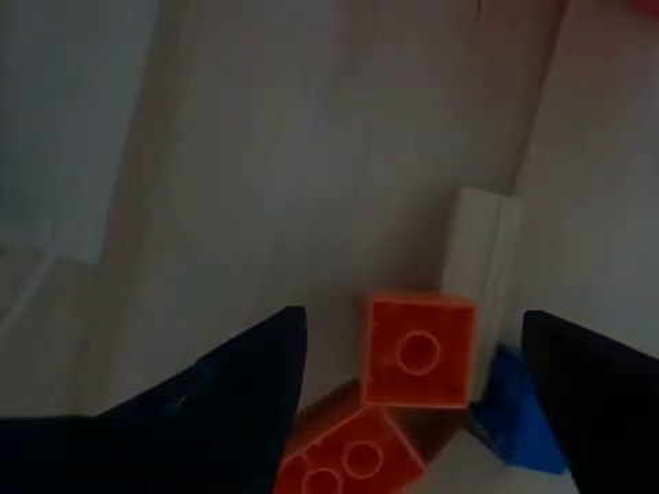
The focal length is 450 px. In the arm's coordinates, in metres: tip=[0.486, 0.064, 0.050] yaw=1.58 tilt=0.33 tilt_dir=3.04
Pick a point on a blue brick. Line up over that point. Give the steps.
Blue brick: pixel (511, 410)
Where the gripper would land: (411, 311)
Offset right in the picture ≈ 0.034 m
Offset up in the picture ≈ -0.034 m
Picture right, in the arm's axes = (cos(yaw), sin(yaw)) = (cos(1.58), sin(1.58)) = (-0.009, 1.000)
Picture up, in the arm's axes = (-sin(yaw), cos(yaw)) = (-1.000, -0.009)
Move = offset right × picture right + offset up × picture up = 0.034 × (-0.009, 1.000) + (-0.034) × (-1.000, -0.009) = (0.034, 0.034) m
Goal = tip + move = (0.486, 0.064) + (0.034, 0.034) = (0.520, 0.098) m
Distance to move = √(0.034² + 0.034²) = 0.048 m
Already lined up (within 0.02 m)? 0.048 ≥ 0.02, so no
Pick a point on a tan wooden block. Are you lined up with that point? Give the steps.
Tan wooden block: pixel (486, 261)
Where the gripper would land: (411, 311)
Offset right in the picture ≈ 0.028 m
Offset up in the picture ≈ 0.014 m
Picture right, in the arm's axes = (cos(yaw), sin(yaw)) = (cos(1.58), sin(1.58)) = (-0.009, 1.000)
Picture up, in the arm's axes = (-sin(yaw), cos(yaw)) = (-1.000, -0.009)
Move = offset right × picture right + offset up × picture up = 0.028 × (-0.009, 1.000) + 0.014 × (-1.000, -0.009) = (-0.014, 0.028) m
Goal = tip + move = (0.486, 0.064) + (-0.014, 0.028) = (0.472, 0.092) m
Distance to move = √((-0.014)² + 0.028²) = 0.031 m
Lined up (within 0.02 m)? 0.031 ≥ 0.02, so no
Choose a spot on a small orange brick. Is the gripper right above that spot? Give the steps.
Small orange brick: pixel (418, 351)
Where the gripper would land: (411, 311)
Offset right in the picture ≈ 0.002 m
Offset up in the picture ≈ -0.012 m
Picture right, in the arm's axes = (cos(yaw), sin(yaw)) = (cos(1.58), sin(1.58)) = (-0.009, 1.000)
Picture up, in the arm's axes = (-sin(yaw), cos(yaw)) = (-1.000, -0.009)
Move = offset right × picture right + offset up × picture up = 0.002 × (-0.009, 1.000) + (-0.012) × (-1.000, -0.009) = (0.012, 0.002) m
Goal = tip + move = (0.486, 0.064) + (0.012, 0.002) = (0.498, 0.066) m
Distance to move = √(0.012² + 0.002²) = 0.012 m
Lined up (within 0.02 m)? 0.012 < 0.02, so yes
